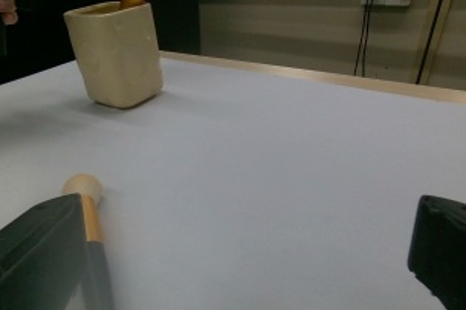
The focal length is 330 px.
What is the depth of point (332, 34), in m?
1.398
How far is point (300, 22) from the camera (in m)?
1.445
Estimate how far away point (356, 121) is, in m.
0.337
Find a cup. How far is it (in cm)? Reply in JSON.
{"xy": [112, 34], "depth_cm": 35.6}
